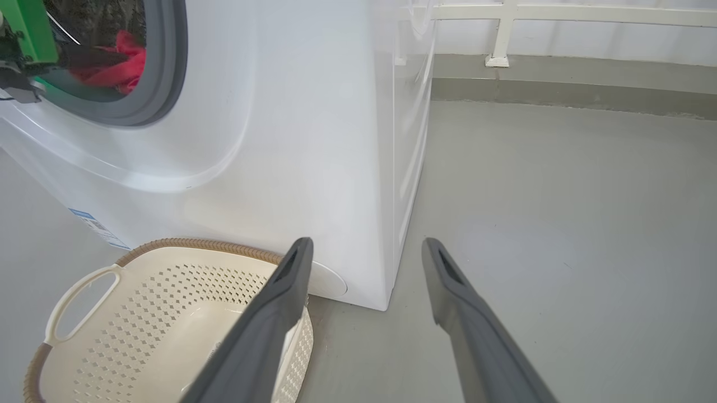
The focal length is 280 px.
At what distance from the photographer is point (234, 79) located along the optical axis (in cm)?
21.6

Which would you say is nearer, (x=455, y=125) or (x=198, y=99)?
(x=198, y=99)

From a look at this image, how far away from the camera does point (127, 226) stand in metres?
0.460

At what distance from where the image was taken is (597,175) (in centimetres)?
61.5

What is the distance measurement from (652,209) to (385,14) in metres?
0.696

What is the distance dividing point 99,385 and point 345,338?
332 millimetres

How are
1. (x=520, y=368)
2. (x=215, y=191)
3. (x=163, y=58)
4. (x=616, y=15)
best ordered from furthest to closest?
(x=616, y=15) → (x=215, y=191) → (x=163, y=58) → (x=520, y=368)

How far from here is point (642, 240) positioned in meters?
0.486

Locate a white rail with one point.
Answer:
(560, 13)

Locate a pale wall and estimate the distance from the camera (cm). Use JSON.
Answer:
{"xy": [617, 40], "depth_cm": 87.3}

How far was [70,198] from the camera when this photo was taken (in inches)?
17.63

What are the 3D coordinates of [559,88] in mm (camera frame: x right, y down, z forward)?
(615, -411, 808)

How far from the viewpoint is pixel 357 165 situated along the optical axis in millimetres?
222

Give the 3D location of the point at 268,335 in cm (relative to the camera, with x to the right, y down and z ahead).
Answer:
(-2.2, 2.7, 6.8)

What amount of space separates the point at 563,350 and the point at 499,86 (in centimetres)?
79.7

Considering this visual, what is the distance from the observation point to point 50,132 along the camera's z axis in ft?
1.144

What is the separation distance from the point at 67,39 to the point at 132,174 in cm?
17.7

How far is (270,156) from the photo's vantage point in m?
0.244

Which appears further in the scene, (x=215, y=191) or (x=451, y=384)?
(x=451, y=384)
